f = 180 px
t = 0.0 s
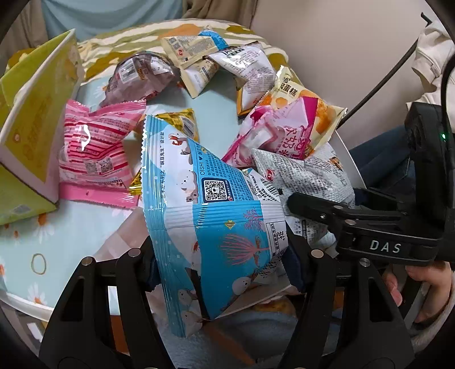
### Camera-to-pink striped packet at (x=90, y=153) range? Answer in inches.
4.9

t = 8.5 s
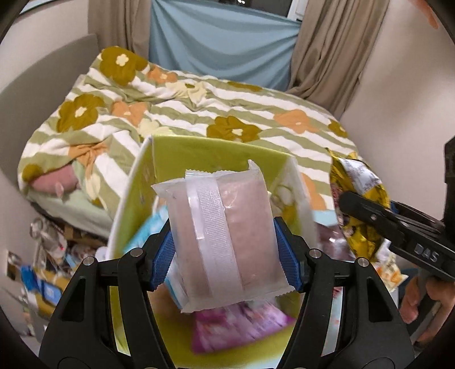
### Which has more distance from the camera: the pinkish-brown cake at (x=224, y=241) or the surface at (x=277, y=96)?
surface at (x=277, y=96)

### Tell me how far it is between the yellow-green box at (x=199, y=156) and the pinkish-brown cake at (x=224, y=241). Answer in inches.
8.4

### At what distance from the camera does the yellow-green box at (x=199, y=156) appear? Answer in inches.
11.4

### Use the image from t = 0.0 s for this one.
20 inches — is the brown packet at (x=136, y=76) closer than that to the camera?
Yep.

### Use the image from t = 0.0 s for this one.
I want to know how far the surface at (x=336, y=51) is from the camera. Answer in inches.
21.8

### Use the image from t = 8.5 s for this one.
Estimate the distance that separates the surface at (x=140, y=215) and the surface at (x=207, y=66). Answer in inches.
54.0

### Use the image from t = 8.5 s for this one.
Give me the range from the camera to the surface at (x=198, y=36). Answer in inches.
39.8

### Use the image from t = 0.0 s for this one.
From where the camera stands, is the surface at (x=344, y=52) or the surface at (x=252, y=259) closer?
surface at (x=252, y=259)

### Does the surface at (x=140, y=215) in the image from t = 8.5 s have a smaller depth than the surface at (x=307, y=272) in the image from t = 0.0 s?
Nope.

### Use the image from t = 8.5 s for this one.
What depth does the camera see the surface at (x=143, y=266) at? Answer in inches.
2.6

